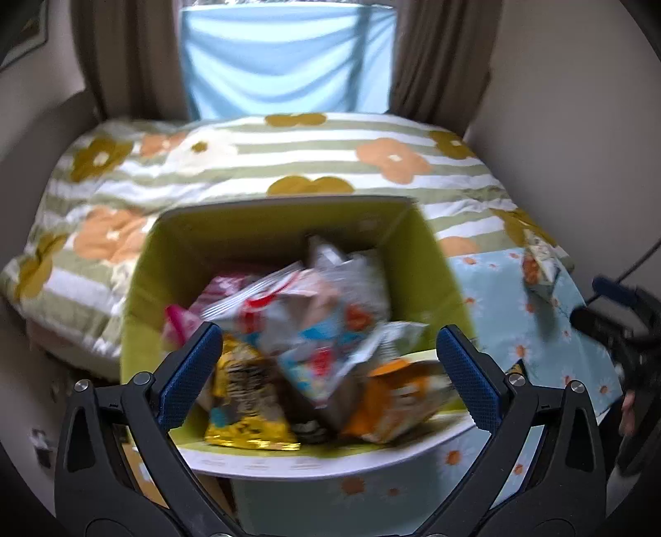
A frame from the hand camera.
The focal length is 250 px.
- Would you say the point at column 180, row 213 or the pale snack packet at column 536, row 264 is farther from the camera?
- I think the pale snack packet at column 536, row 264.
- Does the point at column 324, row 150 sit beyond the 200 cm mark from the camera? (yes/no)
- No
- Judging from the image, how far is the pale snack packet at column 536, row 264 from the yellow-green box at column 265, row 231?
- I get 42.8 cm.
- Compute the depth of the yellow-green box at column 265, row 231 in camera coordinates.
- The depth is 28.6 cm.
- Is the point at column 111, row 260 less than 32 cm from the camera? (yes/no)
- No
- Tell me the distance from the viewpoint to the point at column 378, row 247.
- 33.9 cm or so.
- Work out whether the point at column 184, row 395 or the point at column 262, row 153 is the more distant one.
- The point at column 262, row 153 is further away.
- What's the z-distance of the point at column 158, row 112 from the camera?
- Depth: 96.4 cm.
